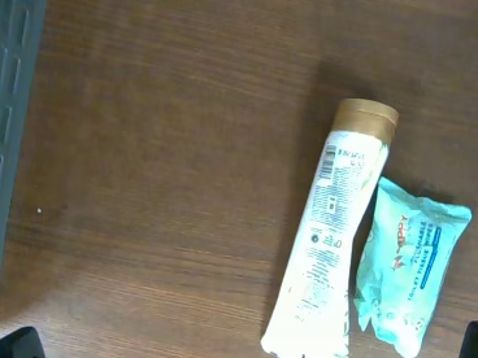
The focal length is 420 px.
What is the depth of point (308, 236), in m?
0.327
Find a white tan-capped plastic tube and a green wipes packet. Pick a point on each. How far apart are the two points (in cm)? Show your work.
White tan-capped plastic tube: pixel (308, 330), depth: about 32.4 cm
Green wipes packet: pixel (420, 225), depth: about 32.0 cm
Difference across the image: about 11.7 cm
Depth difference = 32.4 - 32.0 = 0.4 cm
Total distance = sqrt(difference across the image^2 + depth difference^2) = sqrt(11.7^2 + 0.4^2) = 11.7 cm
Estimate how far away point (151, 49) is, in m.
0.356
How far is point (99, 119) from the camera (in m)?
0.354
